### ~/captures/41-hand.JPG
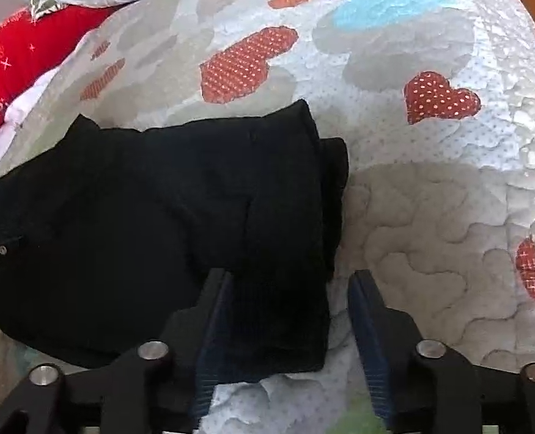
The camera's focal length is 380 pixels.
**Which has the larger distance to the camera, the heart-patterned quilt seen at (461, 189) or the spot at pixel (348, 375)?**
Looks like the heart-patterned quilt seen at (461, 189).

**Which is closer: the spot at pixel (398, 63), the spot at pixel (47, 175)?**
The spot at pixel (398, 63) is closer.

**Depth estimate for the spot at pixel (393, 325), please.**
About 89mm from the camera.

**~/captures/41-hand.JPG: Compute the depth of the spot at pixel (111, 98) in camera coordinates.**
The depth is 418mm.

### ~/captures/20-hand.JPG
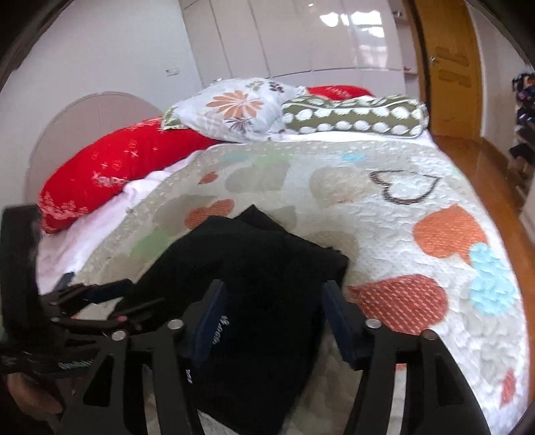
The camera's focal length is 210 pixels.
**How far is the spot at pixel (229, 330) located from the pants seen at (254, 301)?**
It comes to 29mm.

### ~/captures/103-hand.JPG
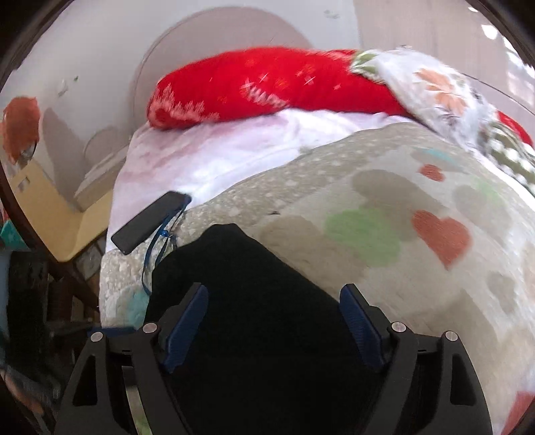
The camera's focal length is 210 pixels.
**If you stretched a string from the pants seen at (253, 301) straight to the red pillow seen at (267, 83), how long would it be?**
It comes to 574mm.

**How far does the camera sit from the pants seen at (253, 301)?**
Somewhere near 160mm.

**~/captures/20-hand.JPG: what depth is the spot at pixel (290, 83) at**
The spot at pixel (290, 83) sits about 1642mm away.

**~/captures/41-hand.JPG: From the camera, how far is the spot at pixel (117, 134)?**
290mm, roughly.

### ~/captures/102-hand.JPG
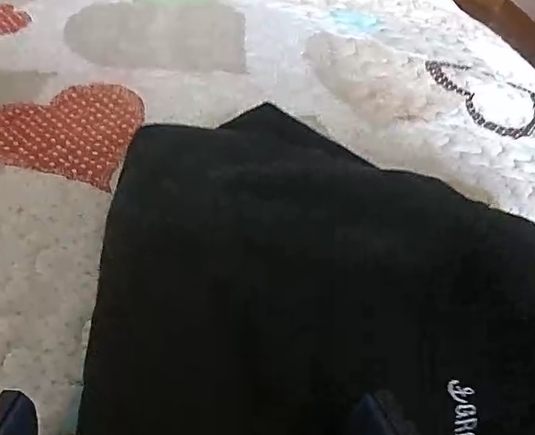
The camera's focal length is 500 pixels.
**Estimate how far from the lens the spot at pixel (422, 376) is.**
About 145mm.

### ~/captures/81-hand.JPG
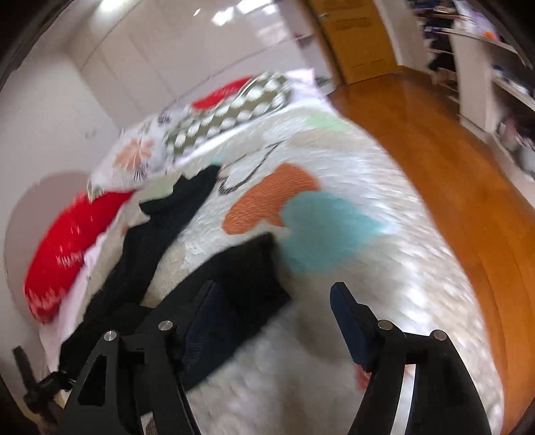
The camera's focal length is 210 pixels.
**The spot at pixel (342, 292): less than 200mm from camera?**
Yes.

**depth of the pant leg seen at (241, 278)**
Maybe 175mm.

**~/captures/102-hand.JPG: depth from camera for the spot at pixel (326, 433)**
122mm or so.

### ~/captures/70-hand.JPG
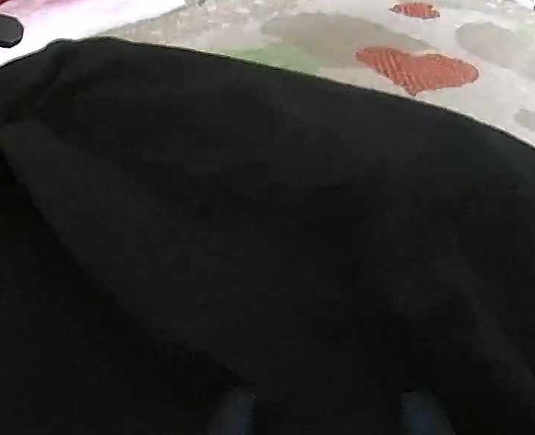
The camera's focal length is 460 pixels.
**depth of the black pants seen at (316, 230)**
Approximately 148mm.

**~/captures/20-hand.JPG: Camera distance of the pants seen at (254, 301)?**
It's roughly 145mm from the lens.

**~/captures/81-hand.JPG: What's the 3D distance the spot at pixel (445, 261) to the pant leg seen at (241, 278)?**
Around 198mm, point to point.

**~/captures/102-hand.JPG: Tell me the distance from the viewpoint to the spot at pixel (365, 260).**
160mm, roughly.

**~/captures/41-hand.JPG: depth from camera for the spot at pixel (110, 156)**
Maybe 273mm.

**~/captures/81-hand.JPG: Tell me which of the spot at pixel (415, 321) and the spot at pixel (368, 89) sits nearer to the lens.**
The nearer one is the spot at pixel (415, 321).

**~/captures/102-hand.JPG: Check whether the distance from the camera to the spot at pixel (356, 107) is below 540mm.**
Yes.

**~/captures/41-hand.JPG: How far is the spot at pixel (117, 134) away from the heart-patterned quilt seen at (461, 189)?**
Approximately 258mm.

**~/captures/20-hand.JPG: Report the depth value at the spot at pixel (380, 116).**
That's 408mm.

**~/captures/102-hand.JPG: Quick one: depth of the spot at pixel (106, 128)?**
It's roughly 251mm from the lens.

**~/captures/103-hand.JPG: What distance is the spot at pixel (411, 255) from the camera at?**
About 191mm.

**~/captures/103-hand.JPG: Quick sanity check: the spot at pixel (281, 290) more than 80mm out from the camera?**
Yes.

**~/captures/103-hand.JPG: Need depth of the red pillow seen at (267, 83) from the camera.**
480mm, roughly.

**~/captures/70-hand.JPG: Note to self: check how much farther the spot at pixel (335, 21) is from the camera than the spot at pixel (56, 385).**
270mm behind.

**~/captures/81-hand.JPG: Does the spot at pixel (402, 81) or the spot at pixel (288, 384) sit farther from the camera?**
The spot at pixel (402, 81) is farther.

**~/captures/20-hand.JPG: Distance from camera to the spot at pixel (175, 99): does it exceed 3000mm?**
No.

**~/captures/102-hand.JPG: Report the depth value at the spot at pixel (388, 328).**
Estimated at 150mm.

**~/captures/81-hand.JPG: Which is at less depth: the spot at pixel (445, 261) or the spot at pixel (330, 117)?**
Looks like the spot at pixel (445, 261).

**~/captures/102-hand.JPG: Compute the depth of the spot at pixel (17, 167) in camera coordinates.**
I'd say 218mm.

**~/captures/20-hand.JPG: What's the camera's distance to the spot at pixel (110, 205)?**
I'd say 583mm.

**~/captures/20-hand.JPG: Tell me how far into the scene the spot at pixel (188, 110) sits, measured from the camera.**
559mm or so.

